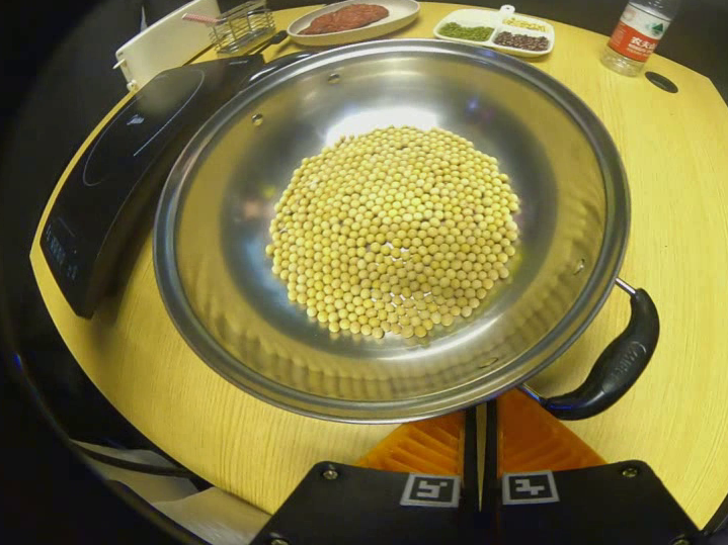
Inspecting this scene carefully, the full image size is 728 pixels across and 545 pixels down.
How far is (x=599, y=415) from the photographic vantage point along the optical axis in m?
0.136

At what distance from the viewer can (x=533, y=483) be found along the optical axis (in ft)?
0.189

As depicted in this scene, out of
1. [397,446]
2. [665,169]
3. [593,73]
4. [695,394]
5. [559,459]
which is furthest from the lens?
[593,73]

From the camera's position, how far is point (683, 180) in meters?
0.176

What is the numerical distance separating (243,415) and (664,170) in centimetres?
41.4

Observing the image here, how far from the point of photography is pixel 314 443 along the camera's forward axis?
0.175 metres

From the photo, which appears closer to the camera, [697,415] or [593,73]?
[697,415]

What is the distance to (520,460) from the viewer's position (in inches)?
2.94

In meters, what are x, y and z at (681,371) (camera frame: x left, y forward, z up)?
(-0.198, 0.126, -0.084)

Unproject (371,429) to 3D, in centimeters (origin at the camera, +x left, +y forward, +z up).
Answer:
(0.3, 17.0, -10.2)

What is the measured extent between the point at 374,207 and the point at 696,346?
24.9 centimetres

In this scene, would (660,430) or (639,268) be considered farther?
(639,268)

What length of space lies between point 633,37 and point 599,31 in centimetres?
19.0

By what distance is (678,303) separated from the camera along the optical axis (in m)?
0.144

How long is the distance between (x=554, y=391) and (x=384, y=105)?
0.810ft

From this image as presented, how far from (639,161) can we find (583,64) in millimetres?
210

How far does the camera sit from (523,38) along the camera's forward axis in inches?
11.14

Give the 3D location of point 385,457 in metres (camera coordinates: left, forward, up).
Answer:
(-0.001, 0.089, -0.067)

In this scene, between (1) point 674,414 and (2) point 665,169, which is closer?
(1) point 674,414

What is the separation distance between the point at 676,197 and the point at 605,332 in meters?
0.168

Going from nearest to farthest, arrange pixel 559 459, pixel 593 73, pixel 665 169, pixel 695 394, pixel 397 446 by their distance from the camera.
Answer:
pixel 559 459 → pixel 397 446 → pixel 695 394 → pixel 665 169 → pixel 593 73

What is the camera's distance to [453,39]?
297 millimetres

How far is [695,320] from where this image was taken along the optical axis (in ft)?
0.444
